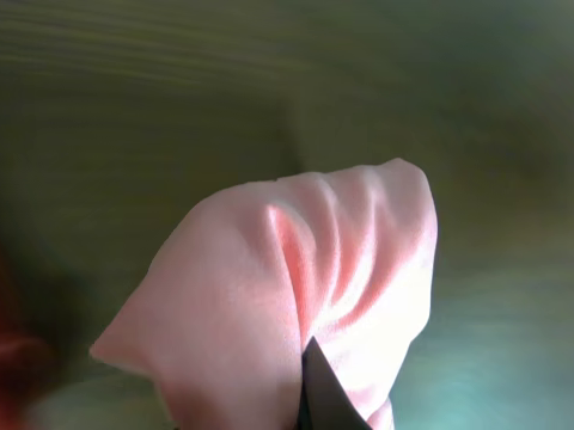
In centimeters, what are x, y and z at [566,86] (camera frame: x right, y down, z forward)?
(24.4, -11.2, 34.2)

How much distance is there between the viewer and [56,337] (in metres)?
0.196

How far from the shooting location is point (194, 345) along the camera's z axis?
8.3cm

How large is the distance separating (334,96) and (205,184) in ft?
0.356

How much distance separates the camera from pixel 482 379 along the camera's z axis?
0.917 ft

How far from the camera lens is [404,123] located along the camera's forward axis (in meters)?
0.282

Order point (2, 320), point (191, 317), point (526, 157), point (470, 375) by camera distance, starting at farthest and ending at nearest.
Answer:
point (526, 157)
point (470, 375)
point (2, 320)
point (191, 317)

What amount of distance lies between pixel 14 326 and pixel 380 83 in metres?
0.268

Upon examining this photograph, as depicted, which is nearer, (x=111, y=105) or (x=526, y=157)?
(x=111, y=105)

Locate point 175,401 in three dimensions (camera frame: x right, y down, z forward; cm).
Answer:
(-2.4, 3.9, 8.0)

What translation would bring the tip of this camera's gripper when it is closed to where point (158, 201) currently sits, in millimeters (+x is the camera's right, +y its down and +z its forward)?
(-70, -42, 126)

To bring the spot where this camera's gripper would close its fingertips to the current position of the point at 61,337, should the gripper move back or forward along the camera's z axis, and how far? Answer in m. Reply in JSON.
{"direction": "forward", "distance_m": 0.102}

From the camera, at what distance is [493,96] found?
0.313 meters

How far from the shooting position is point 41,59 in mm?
209

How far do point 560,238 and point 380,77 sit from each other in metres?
0.199

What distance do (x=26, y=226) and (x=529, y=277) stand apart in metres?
0.343

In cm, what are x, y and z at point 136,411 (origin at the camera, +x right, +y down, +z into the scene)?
(-8.1, 10.6, 20.5)

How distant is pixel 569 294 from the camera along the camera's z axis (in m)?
0.316

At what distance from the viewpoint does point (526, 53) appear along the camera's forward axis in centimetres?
33.1

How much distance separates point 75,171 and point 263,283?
165 millimetres

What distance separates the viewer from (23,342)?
0.183 meters

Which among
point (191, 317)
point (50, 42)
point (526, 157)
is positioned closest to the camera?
point (191, 317)

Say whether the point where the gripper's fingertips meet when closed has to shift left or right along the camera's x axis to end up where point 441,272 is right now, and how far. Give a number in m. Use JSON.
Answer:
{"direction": "right", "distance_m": 0.113}

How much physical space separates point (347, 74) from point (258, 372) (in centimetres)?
23.8

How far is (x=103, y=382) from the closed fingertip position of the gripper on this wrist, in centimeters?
15.1

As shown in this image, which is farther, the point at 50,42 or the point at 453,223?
the point at 453,223

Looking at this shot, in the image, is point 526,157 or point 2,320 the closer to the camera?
point 2,320
